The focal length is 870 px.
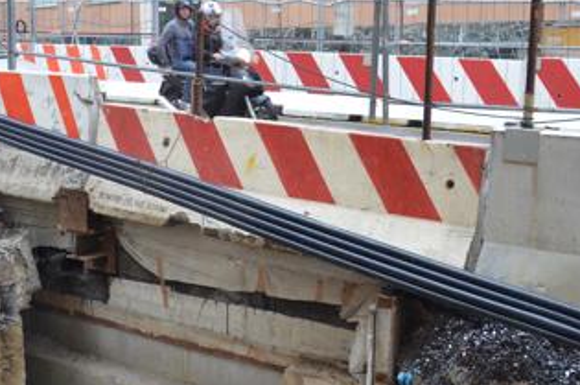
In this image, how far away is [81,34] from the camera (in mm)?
13028

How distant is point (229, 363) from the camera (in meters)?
6.22

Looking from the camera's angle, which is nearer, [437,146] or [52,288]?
[437,146]

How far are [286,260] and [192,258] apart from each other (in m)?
0.88

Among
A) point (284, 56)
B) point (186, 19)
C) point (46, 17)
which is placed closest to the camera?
point (186, 19)

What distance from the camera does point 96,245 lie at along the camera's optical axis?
6.55 m

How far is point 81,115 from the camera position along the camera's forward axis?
631cm

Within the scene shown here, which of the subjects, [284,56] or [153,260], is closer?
[153,260]

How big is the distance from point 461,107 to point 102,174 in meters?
2.48

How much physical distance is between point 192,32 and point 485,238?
4.77 m

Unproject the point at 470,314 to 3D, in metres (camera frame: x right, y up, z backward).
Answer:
(0.89, -0.60, -4.34)

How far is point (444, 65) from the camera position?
9833mm

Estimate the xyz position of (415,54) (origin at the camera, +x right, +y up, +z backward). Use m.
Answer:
(1.55, 1.71, -10.70)

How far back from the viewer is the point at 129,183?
19.1ft

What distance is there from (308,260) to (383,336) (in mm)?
755

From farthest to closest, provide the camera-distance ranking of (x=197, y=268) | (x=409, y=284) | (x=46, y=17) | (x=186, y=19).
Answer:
(x=46, y=17), (x=186, y=19), (x=197, y=268), (x=409, y=284)

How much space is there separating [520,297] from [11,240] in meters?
3.95

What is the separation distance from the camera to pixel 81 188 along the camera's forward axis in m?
6.21

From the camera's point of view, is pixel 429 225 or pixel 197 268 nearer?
pixel 429 225

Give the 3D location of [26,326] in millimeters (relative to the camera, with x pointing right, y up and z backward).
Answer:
(-2247, -1145, -7401)

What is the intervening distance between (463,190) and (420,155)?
31 cm

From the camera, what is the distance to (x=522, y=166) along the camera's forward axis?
4474 mm

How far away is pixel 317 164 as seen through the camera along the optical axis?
17.4ft
